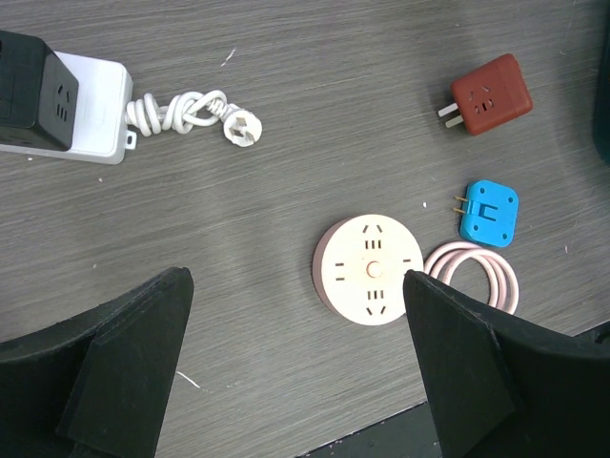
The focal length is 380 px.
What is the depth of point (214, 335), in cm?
33.0
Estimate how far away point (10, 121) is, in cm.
22.6
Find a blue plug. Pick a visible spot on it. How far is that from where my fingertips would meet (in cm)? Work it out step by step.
Where the fingertips would meet: at (297, 277), depth ≈ 14.9 cm
Blue plug: at (490, 205), depth ≈ 38.7 cm
Forward = object depth - fingertip depth = 38.7 - 14.9 = 23.8 cm
Right of the fingertips ≈ 19.5 cm
Down from the fingertips ≈ -4.5 cm
Total distance = sqrt(forward^2 + right^2 + down^2) = sqrt(23.8^2 + 19.5^2 + (-4.5)^2) = 31.1 cm
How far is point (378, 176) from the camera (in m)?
0.38
